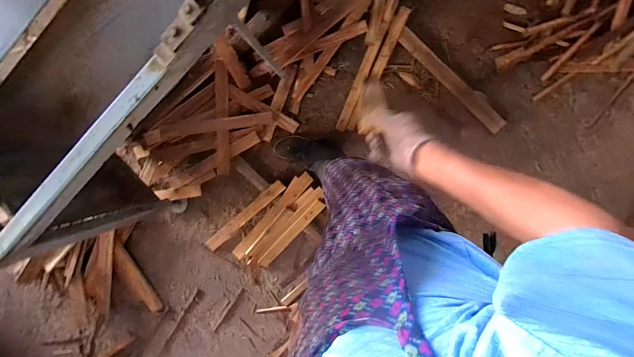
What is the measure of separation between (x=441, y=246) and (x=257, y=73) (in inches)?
45.74

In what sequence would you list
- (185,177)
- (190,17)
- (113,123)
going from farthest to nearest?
(185,177), (113,123), (190,17)

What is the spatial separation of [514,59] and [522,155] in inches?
15.59

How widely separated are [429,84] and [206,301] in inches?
58.80

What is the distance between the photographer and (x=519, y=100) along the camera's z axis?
122.9 cm

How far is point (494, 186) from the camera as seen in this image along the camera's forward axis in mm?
409

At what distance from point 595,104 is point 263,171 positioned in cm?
141.9

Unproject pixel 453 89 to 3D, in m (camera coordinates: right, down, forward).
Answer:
(0.571, -0.372, 1.241)

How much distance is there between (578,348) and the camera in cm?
14.9

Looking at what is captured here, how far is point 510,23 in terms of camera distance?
122.6cm

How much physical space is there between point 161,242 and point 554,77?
6.266 ft

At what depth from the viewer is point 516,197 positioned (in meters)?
0.385

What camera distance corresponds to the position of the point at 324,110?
1.313 m

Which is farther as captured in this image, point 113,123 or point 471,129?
point 471,129

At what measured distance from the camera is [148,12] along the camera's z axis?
0.898 m

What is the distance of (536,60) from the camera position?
1.172m

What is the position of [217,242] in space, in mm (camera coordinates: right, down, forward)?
(-487, 317, 1456)

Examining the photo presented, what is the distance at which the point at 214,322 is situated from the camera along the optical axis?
152.7 centimetres

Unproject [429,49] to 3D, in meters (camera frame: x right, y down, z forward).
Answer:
(0.465, -0.532, 1.220)

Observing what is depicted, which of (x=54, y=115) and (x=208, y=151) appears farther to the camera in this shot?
(x=208, y=151)

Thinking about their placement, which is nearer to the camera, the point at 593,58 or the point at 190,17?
the point at 190,17

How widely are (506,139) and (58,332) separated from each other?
8.438ft

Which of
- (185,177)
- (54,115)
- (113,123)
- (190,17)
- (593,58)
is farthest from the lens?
(185,177)
